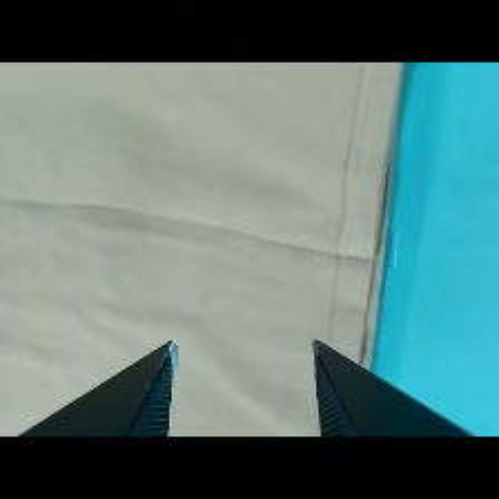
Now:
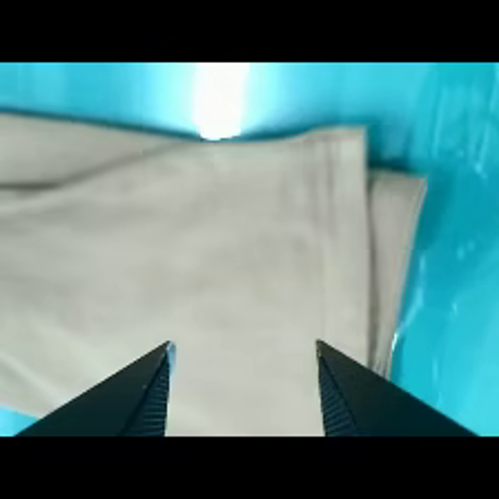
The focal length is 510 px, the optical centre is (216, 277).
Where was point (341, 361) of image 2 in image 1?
on the gripper
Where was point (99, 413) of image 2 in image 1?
on the gripper
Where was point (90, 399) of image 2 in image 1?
on the gripper
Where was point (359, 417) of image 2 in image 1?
on the gripper
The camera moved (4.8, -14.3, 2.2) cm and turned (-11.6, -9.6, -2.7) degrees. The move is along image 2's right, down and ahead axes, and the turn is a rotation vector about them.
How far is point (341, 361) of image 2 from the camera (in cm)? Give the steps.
In image 1: it moves with the camera, so can't triangulate
Estimated depth ≈ 14.5 cm
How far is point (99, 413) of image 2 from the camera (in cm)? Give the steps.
In image 1: it moves with the camera, so can't triangulate
Estimated depth ≈ 11.5 cm
